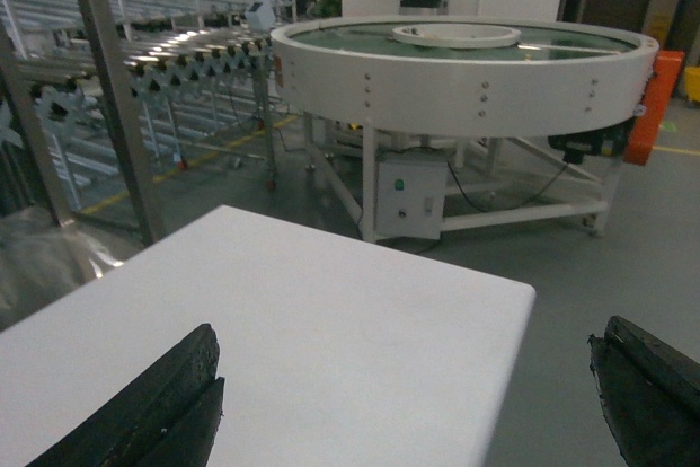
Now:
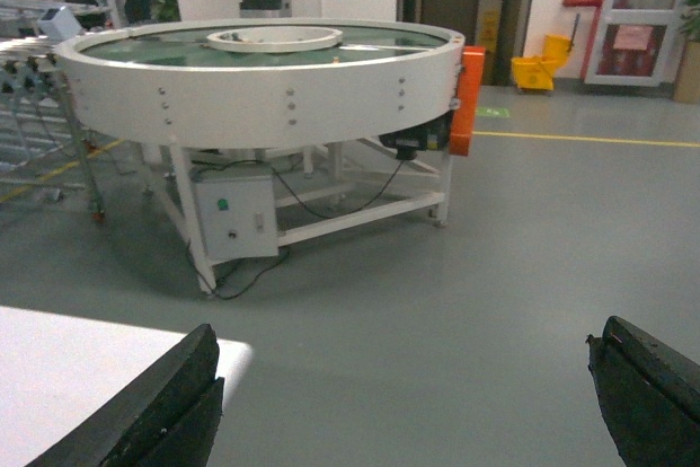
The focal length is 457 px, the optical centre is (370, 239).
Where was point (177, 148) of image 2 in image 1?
[370, 128]
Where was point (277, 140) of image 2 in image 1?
[463, 130]
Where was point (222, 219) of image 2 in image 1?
[396, 198]
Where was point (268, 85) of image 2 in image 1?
[466, 77]
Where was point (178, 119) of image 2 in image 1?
[377, 102]
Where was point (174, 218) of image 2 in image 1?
[341, 193]
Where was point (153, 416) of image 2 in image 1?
on the gripper
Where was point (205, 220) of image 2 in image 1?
[380, 197]
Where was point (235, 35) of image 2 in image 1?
[414, 30]
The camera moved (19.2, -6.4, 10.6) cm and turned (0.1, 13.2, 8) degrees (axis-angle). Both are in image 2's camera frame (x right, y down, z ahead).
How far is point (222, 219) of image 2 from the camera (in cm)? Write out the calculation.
Match in image 1: (396, 198)
Lens distortion: small
With the camera's turn undone = (396, 198) rotated by (-0.1, -13.2, -8) degrees = (284, 202)
Disparity in x = 284 - 222 = 62 px
Pixels from centre = 284 - 370 = -86 px
Depth = (focal length × move right - pixels from centre × move ahead) / disparity = (457 × 19.2 - (-86) × 10.6) / 62 = (8774.4 - (-911.6)) / 62 = 9686 / 62 = 156.2 cm
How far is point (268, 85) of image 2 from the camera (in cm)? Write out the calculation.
Match in image 1: (466, 77)
Lens distortion: small
With the camera's turn undone = (466, 77) rotated by (-0.1, -13.2, -8) degrees = (337, 76)
Disparity in x = 337 - 268 = 69 px
Pixels from centre = 337 - 370 = -33 px
Depth = (focal length × move right - pixels from centre × move ahead) / disparity = (457 × 19.2 - (-33) × 10.6) / 69 = (8774.4 - (-349.8)) / 69 = 9124.2 / 69 = 132.2 cm
